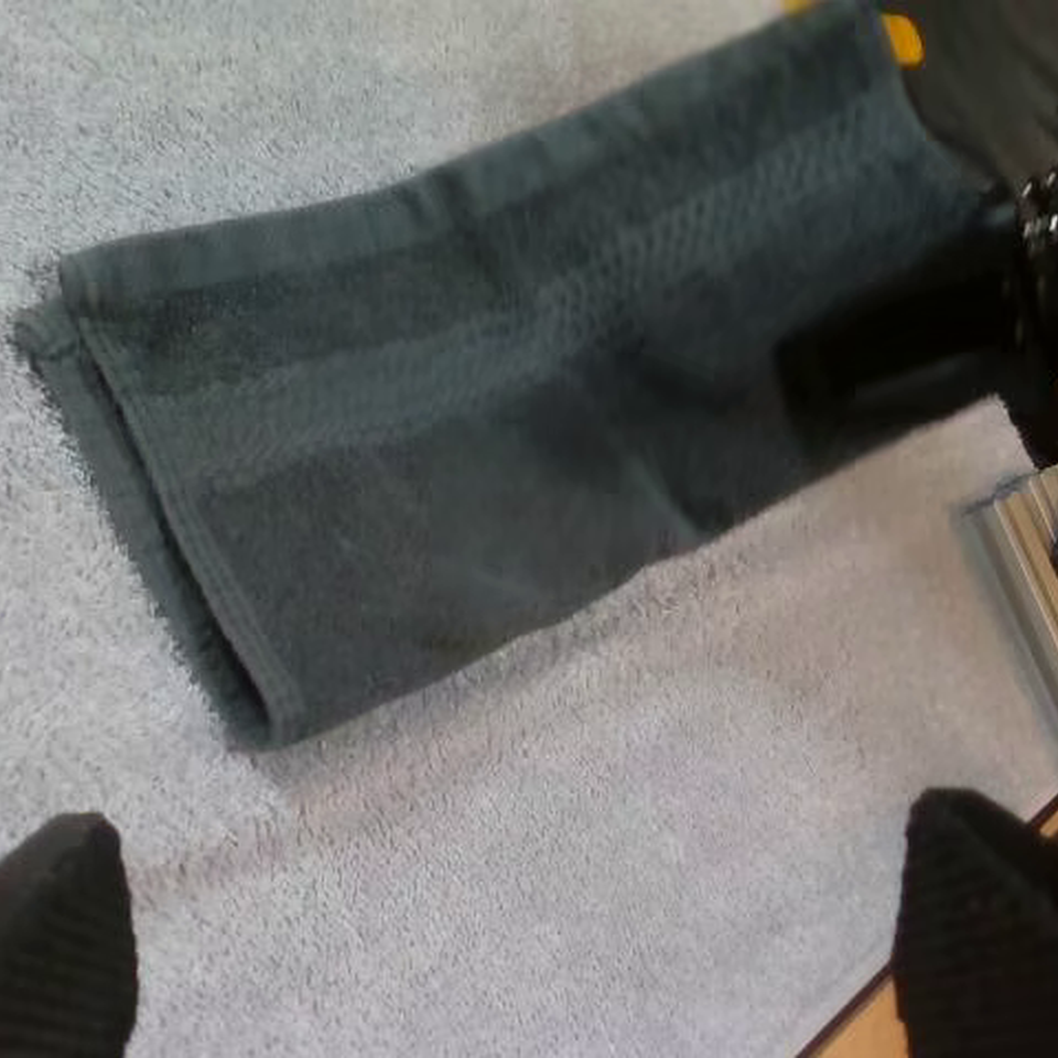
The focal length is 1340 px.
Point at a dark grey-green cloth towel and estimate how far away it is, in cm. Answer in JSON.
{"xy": [391, 424], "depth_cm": 38.8}
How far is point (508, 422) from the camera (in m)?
0.410
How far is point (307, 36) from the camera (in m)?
0.416
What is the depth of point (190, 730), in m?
0.320
